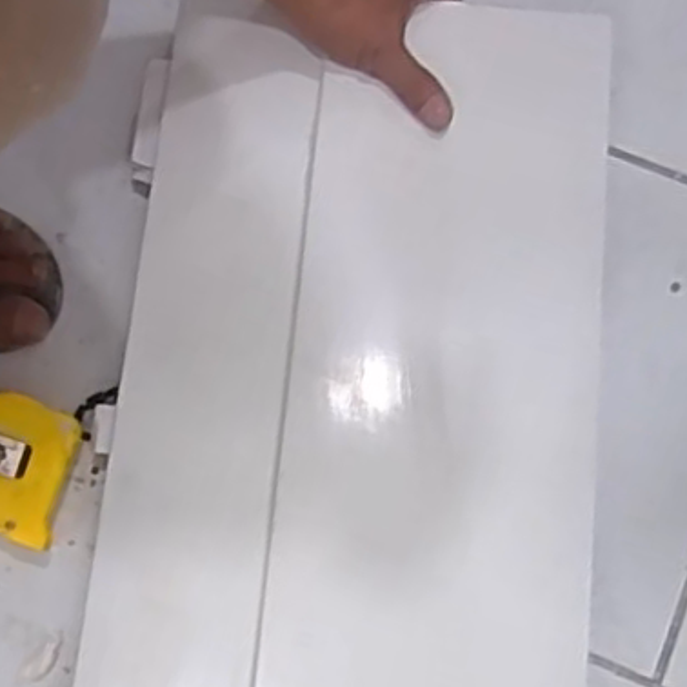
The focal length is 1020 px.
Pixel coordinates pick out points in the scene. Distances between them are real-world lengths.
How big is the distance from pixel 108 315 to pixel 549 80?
0.310m

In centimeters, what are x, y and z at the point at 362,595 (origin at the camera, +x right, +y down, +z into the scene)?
(1.0, 13.4, 54.3)

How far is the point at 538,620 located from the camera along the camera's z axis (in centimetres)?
55.3

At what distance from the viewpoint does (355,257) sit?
59.8 cm

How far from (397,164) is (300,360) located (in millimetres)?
137

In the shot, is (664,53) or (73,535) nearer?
(73,535)

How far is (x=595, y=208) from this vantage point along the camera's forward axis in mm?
639

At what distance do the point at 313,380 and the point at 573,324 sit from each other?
0.533 feet

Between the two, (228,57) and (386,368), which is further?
(228,57)

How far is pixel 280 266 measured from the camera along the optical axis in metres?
0.597

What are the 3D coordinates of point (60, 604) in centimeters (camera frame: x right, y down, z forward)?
(-16.3, 15.1, 58.5)

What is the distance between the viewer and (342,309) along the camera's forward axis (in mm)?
586

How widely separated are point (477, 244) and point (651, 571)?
0.708ft

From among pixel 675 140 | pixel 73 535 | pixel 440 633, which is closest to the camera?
pixel 440 633

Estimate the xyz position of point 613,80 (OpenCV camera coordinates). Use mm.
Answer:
(171, -166, 654)

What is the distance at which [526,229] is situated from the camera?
2.036 ft

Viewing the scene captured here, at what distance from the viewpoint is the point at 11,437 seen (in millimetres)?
565

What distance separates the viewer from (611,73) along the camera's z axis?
25.50 inches

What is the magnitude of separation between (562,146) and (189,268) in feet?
0.791

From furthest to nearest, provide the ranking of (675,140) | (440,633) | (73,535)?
1. (675,140)
2. (73,535)
3. (440,633)

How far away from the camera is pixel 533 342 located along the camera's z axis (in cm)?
59.8

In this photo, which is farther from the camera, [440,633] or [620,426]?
[620,426]

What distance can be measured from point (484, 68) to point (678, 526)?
0.980 ft
